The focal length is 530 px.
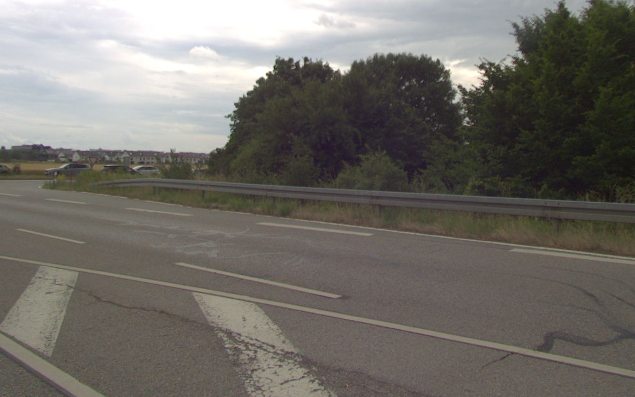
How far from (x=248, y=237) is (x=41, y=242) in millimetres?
3776

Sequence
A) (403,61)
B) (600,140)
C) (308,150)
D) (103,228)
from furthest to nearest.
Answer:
(403,61), (308,150), (600,140), (103,228)

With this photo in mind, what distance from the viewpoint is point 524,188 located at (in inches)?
578

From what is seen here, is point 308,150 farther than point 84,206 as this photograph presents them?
Yes

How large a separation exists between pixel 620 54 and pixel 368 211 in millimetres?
9257

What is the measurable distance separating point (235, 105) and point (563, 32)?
2749cm

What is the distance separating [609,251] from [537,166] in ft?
25.5

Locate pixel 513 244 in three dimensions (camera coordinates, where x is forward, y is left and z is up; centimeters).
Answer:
(897, -328, -73)

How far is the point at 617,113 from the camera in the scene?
1393 centimetres

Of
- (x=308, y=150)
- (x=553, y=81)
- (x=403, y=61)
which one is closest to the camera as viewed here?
(x=553, y=81)

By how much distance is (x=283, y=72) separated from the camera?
3834 centimetres

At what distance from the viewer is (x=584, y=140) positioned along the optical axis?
47.4 ft

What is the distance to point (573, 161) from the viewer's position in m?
15.0

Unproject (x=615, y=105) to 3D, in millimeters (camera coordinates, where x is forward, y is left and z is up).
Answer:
(13193, -7494, 2291)

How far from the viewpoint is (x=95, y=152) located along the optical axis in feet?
141

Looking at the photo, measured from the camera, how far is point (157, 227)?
1172 centimetres

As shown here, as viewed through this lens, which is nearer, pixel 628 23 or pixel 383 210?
pixel 383 210

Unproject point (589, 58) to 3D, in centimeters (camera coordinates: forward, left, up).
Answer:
(1480, -775, 387)

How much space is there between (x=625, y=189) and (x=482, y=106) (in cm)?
575

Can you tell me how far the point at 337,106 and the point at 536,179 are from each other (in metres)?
9.12

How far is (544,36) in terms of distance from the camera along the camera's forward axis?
16.6m

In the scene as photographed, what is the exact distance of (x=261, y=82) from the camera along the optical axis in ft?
124

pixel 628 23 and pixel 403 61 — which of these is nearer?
pixel 628 23
